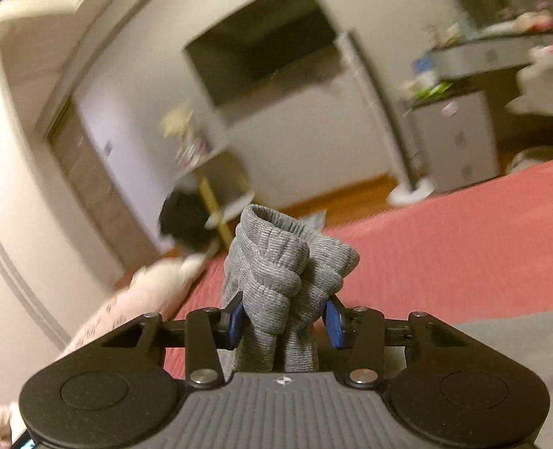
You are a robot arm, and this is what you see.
closest to lens, the spot at pixel <415, 67> or the spot at pixel <267, 127> ... the spot at pixel <415, 67>
depth at the spot at pixel <456, 75> ... 3 ft
the spot at pixel <452, 82> camera distance ... 3 ft
the spot at pixel <304, 108> observed depth ... 6 ft
the spot at pixel <137, 29> camera distance ... 6 ft
Distance (the spot at pixel <415, 67>, the spot at pixel <452, 82>) ... 1 ft
